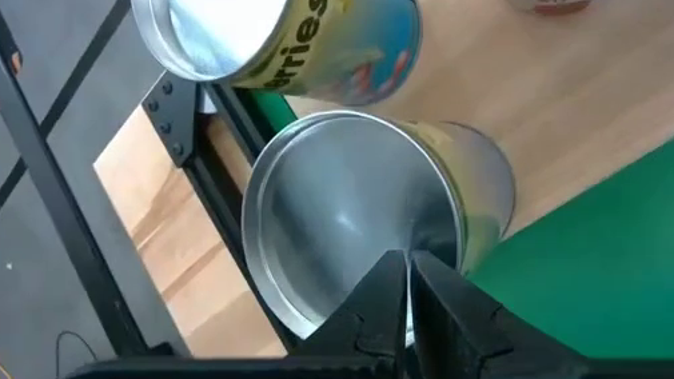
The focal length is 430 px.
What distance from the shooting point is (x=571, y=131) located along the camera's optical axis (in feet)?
0.534

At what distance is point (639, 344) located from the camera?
0.195 metres

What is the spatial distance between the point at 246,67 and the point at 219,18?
16 millimetres

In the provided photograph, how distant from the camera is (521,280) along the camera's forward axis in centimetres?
22.0

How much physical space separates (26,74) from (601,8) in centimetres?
220.4

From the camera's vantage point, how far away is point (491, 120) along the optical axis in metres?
0.181

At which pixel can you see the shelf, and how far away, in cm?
(631, 96), 15.0 cm

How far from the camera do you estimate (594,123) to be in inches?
6.20

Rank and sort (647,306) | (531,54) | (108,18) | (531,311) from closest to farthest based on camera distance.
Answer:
(531,54)
(647,306)
(531,311)
(108,18)

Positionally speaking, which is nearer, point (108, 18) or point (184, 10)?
point (184, 10)

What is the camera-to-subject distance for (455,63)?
7.35 inches

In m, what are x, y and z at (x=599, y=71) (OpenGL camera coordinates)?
(0.099, 0.044, -0.155)

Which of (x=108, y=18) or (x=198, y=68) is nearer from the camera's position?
(x=198, y=68)

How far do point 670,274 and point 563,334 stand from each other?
0.057m

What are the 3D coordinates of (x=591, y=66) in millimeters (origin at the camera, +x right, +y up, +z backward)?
(96, 47, -156)

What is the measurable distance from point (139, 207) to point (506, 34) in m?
0.317

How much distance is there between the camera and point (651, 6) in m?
0.146

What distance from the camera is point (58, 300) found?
1.857 m

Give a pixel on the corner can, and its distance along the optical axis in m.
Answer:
(337, 216), 0.117 m
